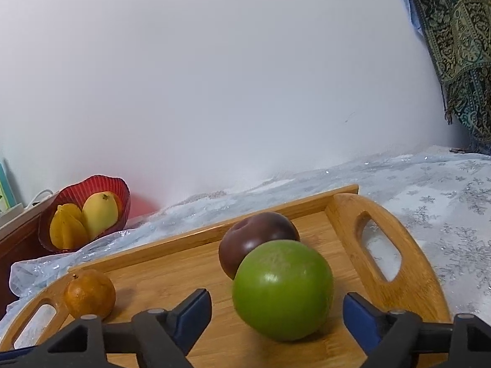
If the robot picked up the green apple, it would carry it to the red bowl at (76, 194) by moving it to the left in the frame.
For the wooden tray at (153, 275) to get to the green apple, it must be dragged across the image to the right.
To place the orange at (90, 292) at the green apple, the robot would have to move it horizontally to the right in the image.
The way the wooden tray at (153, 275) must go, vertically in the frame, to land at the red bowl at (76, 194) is up.
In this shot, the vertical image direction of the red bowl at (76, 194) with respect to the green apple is up.
